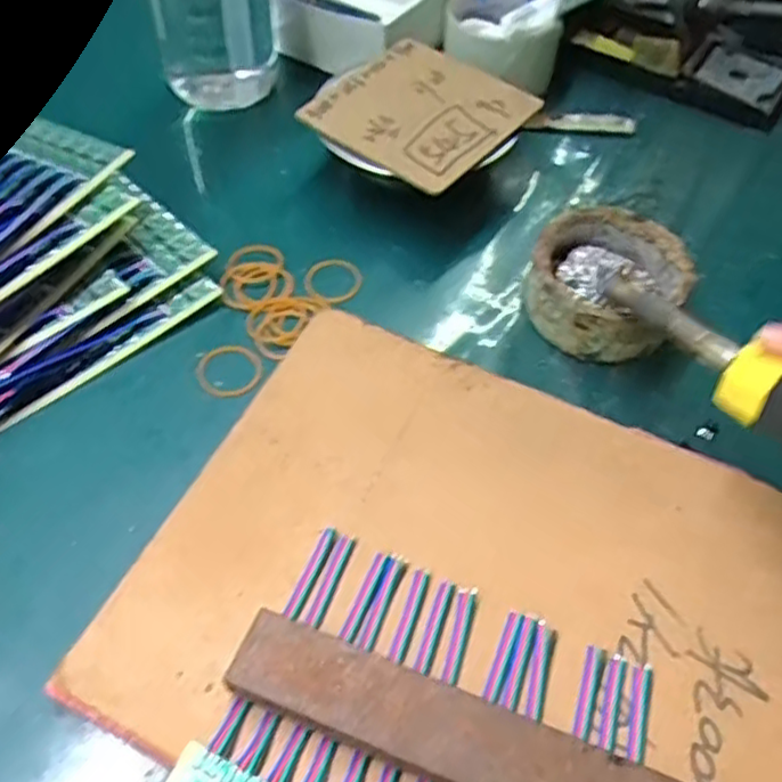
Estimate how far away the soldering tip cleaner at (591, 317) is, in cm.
40.5
